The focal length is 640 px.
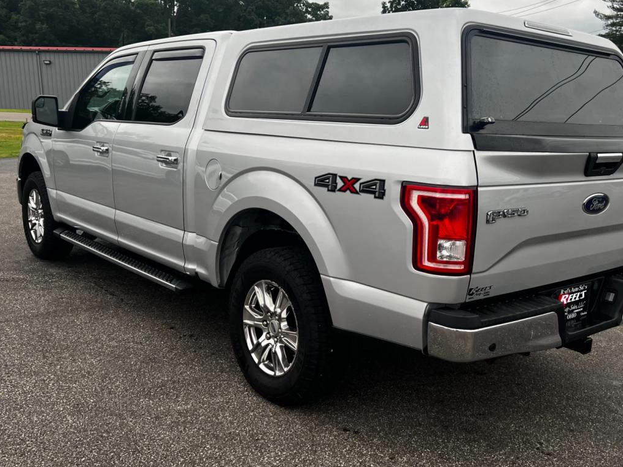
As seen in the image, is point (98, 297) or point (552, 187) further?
point (98, 297)

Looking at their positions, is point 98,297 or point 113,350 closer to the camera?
point 113,350

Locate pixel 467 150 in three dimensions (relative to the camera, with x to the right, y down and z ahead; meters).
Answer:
(0.63, -0.34, 2.54)

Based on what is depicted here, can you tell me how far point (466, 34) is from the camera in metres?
2.77

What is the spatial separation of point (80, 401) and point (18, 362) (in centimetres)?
72

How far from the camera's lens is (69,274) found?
5.89 m

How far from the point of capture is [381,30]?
9.86 feet

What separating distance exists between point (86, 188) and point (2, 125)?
81.6 feet

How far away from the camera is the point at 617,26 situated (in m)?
58.1

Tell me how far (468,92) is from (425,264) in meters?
0.76

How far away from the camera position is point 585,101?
3255mm

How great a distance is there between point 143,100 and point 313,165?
1965 mm

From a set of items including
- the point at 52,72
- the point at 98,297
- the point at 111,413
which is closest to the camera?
the point at 111,413

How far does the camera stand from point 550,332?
277 cm

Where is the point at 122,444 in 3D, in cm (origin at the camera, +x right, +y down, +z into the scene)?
(-87, 98, 303)

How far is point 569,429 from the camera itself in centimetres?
320

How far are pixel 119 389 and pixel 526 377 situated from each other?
238 centimetres

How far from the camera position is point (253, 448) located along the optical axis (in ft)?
9.84

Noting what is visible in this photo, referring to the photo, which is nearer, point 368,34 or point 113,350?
point 368,34

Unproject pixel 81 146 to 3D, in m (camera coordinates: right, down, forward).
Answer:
(-1.80, -0.69, 5.16)

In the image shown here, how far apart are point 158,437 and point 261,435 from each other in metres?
0.49

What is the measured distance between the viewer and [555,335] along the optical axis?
9.18 feet

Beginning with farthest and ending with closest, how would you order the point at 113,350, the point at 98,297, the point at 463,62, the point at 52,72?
the point at 52,72 > the point at 98,297 > the point at 113,350 > the point at 463,62
